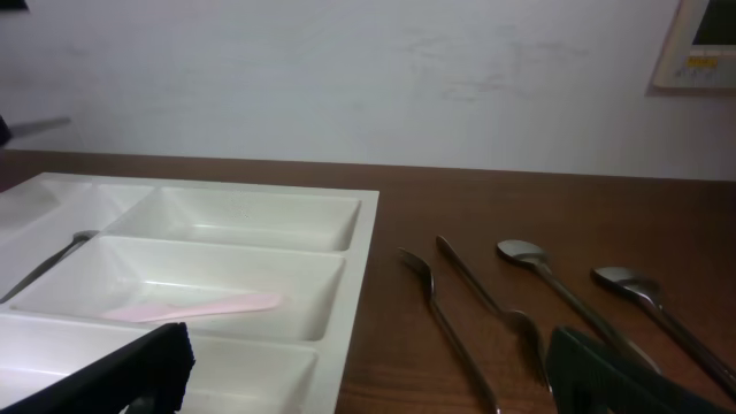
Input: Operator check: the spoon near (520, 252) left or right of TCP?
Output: right
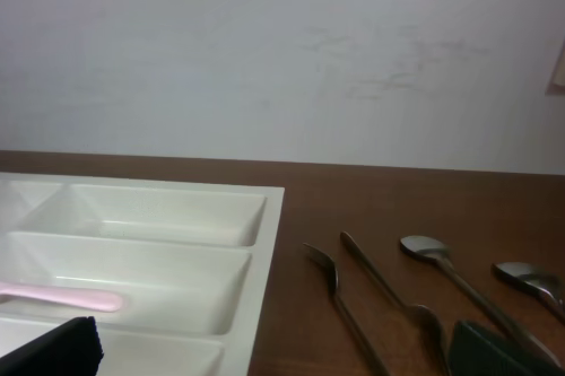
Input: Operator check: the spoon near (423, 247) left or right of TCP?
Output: right
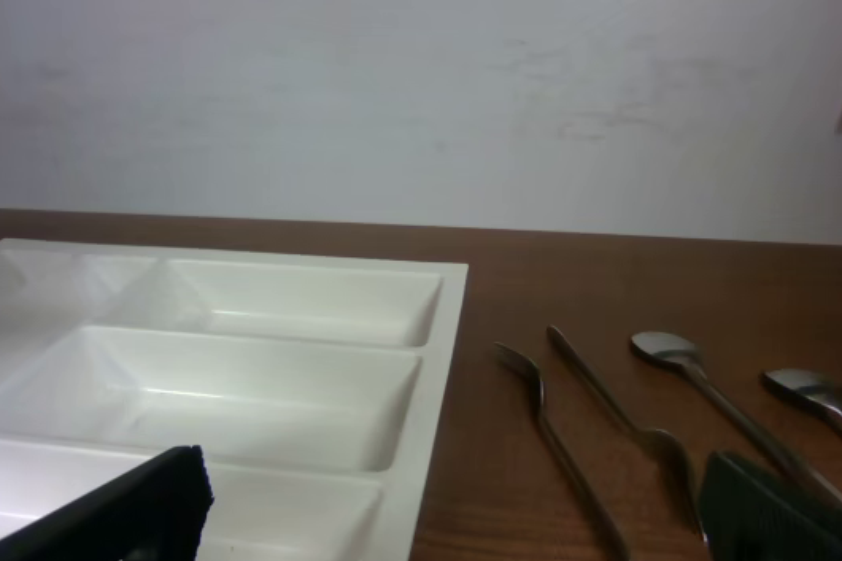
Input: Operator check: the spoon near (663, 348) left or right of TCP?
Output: right
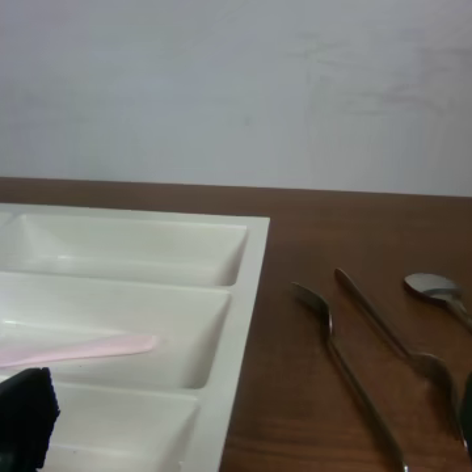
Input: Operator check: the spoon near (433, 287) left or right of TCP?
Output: right
